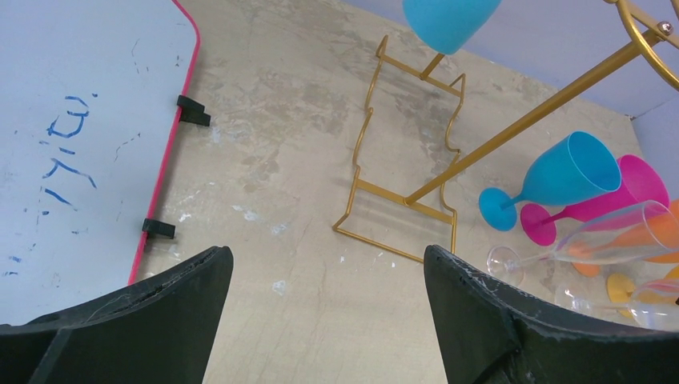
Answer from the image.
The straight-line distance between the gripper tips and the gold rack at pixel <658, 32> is 23 cm.
